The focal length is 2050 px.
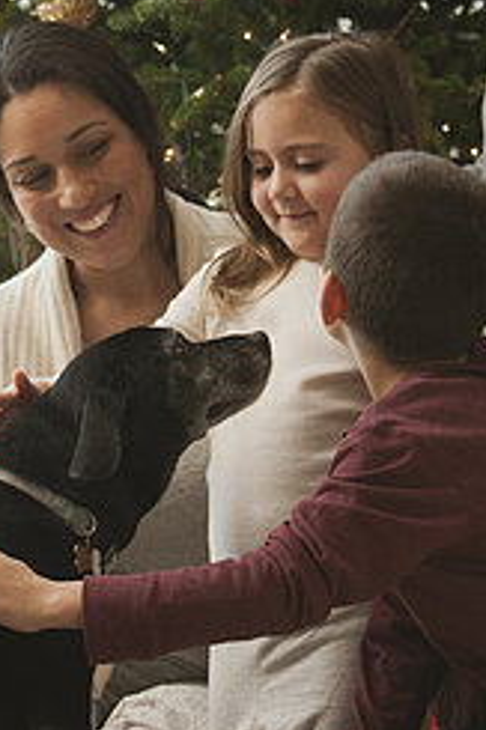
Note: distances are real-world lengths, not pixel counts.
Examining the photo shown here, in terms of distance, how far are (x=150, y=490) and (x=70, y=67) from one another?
774mm

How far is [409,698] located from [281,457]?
310 millimetres

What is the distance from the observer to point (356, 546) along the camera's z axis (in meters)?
1.76

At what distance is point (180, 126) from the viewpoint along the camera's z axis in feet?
9.50

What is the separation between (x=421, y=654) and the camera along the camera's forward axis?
200cm

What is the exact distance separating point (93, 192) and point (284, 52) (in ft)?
1.14

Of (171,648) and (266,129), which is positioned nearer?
(171,648)

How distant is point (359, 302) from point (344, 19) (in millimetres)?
1388

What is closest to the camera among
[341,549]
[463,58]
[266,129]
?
[341,549]

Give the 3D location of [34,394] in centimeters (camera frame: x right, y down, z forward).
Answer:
(-22, 3, 214)

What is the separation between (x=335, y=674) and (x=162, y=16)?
129cm

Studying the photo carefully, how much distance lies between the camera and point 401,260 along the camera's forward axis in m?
1.83

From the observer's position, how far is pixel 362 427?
1.83m

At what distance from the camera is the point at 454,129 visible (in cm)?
299

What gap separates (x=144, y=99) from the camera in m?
2.62

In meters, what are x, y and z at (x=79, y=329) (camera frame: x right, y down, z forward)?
(-0.21, -0.05, 2.58)

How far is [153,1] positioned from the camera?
2.90 meters

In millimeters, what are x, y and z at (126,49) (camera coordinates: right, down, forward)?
(-175, -476, 3067)

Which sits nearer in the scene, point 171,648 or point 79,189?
point 171,648

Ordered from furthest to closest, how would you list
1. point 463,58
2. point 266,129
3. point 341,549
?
point 463,58 → point 266,129 → point 341,549

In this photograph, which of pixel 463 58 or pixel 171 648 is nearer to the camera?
pixel 171 648

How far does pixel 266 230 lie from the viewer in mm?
2323

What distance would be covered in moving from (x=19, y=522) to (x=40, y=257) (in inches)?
44.4
